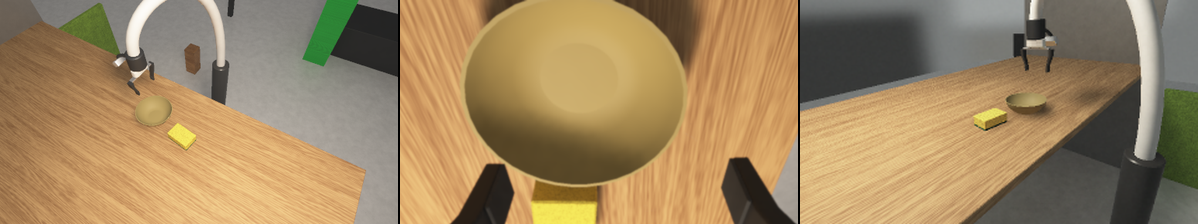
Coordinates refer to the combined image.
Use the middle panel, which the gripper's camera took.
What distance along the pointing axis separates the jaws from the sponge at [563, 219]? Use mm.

Around 114 millimetres forward.

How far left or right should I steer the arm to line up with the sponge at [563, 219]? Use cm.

Just about 5.3 centimetres to the left.

